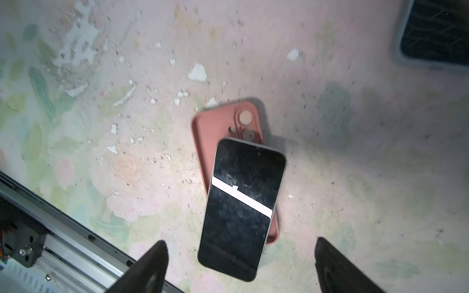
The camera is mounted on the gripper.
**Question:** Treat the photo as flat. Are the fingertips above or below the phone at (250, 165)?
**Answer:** The fingertips appear below the phone at (250, 165) in the photo.

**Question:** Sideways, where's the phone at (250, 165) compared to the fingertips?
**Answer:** About 0.5 inches right.

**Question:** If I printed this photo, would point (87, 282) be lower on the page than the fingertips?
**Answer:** Yes.

